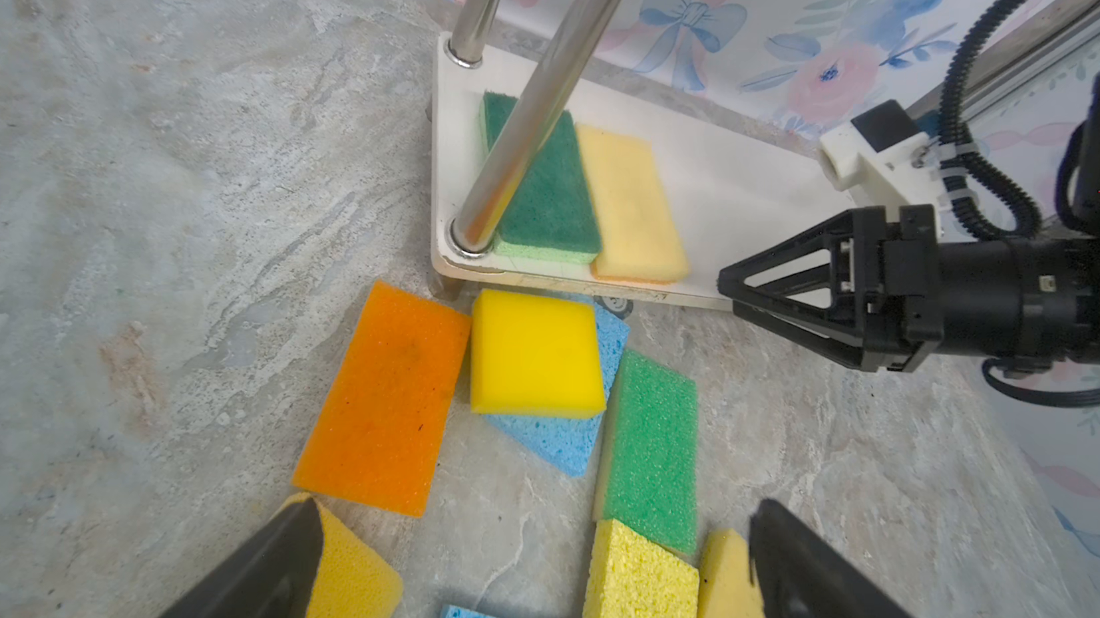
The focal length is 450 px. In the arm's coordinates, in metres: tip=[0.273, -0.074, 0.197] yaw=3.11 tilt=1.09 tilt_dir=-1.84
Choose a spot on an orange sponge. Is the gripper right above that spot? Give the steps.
Orange sponge: at (382, 398)
Going straight down, the gripper lands at: (393, 560)
Gap right in the picture: about -0.018 m
Gap up in the picture: about 0.073 m
Picture right, in the arm's axes = (cos(yaw), sin(yaw)) = (cos(3.11), sin(3.11)) = (-1.000, 0.032)
Picture up, in the arm's axes = (-sin(yaw), cos(yaw)) = (-0.032, -1.000)
Move = gap right * picture right + gap up * picture up = -0.018 * (-1.000, 0.032) + 0.073 * (-0.032, -1.000) = (0.016, -0.074) m
Target = tip + move = (0.273, -0.074) + (0.016, -0.074) = (0.289, -0.148) m
Length of the move = sqrt(0.016^2 + (-0.074)^2) = 0.076 m
Lined up (within 0.02 m)? 0.076 >= 0.02, so no
